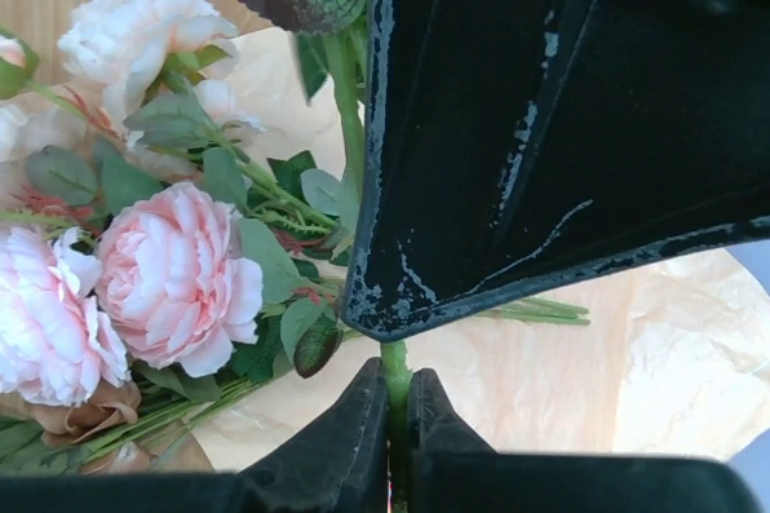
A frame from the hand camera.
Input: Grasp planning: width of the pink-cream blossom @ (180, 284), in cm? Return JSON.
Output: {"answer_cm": 5.2}
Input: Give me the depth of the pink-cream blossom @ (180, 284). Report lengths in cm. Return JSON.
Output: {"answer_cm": 20.9}
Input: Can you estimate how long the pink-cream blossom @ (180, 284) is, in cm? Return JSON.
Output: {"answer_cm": 7.3}
